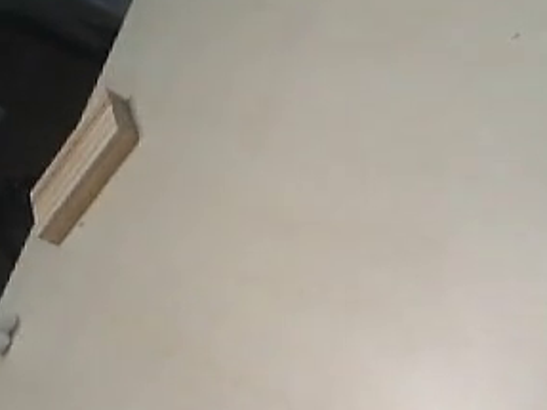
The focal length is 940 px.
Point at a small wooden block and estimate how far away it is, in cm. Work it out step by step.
Pixel: (101, 142)
Endpoints: (39, 234), (127, 102)
Size in the image = √((127 − 39)² + (234 − 102)²) = 159 px
Real size ≈ 11.6 cm
Distance from the camera = focal length × real size / size in the image = 940 × 11.6 / 159 = 68.6 cm
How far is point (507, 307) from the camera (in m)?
0.359
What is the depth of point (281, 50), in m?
0.545
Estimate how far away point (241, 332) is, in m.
0.488
